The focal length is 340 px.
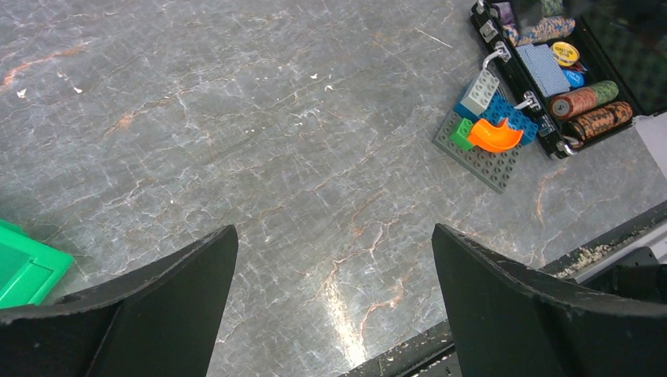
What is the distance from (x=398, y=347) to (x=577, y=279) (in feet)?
1.00

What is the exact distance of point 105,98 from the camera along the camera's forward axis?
0.37m

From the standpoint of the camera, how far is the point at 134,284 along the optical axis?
8.3cm

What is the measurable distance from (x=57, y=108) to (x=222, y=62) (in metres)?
0.18

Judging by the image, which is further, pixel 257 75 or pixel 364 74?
pixel 364 74

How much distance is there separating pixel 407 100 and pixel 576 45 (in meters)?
0.40

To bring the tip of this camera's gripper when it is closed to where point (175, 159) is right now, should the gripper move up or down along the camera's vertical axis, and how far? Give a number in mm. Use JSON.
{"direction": "up", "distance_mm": 52}

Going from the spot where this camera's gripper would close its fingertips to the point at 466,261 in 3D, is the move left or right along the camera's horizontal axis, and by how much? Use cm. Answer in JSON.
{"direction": "right", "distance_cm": 4.4}

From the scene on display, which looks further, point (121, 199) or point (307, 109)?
point (307, 109)

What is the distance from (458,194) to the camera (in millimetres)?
471

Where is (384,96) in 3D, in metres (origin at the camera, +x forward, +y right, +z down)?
(0.483, 0.064, -0.133)

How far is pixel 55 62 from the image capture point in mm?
362

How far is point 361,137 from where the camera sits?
0.45 metres

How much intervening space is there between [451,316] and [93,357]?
10.9 cm

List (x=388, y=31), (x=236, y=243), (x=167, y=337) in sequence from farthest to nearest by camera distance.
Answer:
(x=388, y=31), (x=236, y=243), (x=167, y=337)

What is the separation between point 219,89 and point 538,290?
408 millimetres

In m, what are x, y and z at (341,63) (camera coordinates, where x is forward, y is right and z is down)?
(0.478, 0.004, -0.179)

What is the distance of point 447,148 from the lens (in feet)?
1.57

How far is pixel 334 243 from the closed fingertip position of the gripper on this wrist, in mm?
249

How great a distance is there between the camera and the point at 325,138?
0.43 meters

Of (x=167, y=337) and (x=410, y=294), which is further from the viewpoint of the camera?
(x=410, y=294)

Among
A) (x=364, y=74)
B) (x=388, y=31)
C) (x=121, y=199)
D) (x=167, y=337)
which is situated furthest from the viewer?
(x=388, y=31)

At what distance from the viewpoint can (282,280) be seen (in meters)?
0.36

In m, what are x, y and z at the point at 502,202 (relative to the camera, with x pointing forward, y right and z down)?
(0.491, 0.236, 0.017)

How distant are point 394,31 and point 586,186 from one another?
402 mm

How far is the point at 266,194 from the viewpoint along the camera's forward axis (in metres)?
0.39

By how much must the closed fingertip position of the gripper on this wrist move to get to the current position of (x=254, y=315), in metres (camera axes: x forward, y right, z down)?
(0.197, -0.084, 0.109)
